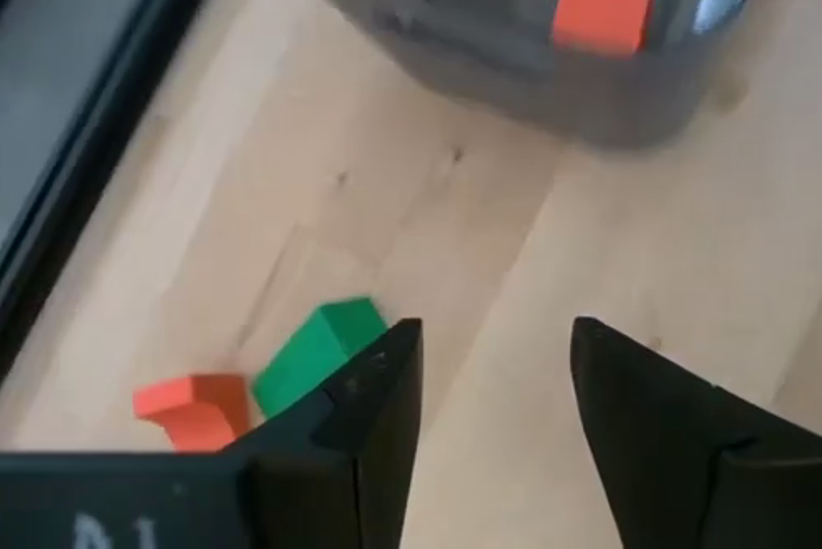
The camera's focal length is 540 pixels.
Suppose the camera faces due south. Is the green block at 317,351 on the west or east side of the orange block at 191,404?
West
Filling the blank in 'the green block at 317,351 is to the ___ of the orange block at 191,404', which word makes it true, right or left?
Right
